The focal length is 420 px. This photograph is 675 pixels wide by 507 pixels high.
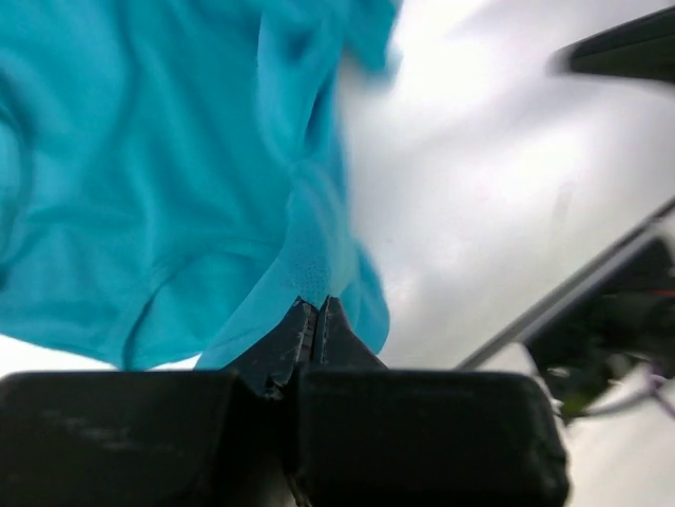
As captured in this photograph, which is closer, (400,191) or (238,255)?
(238,255)

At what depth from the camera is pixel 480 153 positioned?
0.39m

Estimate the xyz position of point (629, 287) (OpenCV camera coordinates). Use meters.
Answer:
(0.305, 0.032, 0.429)

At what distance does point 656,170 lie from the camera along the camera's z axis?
0.45m

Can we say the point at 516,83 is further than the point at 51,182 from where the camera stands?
Yes

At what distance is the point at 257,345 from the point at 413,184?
304 millimetres

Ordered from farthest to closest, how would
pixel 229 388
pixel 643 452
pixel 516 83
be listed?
pixel 643 452 > pixel 516 83 > pixel 229 388

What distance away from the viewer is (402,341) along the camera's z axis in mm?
378

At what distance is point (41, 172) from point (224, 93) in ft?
0.48

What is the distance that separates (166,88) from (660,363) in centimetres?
45.3

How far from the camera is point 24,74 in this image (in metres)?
0.29

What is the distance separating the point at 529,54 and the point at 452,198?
0.16m

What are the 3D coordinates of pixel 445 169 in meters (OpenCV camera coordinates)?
(0.099, -0.081, 0.380)

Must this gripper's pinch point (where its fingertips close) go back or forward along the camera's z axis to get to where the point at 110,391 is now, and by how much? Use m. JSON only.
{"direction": "back", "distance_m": 0.117}

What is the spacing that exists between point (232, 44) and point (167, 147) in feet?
0.32

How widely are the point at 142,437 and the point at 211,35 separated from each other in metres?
0.36

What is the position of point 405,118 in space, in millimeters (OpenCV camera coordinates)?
(60, -123, 367)

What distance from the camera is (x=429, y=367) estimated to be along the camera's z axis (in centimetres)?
38.6

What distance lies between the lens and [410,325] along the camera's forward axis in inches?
14.93

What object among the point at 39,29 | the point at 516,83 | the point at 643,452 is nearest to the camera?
the point at 39,29

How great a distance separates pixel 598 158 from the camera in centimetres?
42.4

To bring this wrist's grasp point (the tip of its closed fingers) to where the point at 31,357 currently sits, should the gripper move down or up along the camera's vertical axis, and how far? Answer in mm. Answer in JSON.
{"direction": "down", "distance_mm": 57}

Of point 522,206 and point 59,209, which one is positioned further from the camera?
point 522,206

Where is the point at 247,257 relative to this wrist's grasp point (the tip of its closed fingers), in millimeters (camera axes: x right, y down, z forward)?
(-68, -17, 190)

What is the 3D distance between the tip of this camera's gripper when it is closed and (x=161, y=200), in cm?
22.3

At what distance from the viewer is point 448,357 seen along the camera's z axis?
391 mm

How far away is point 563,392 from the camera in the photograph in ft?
1.35
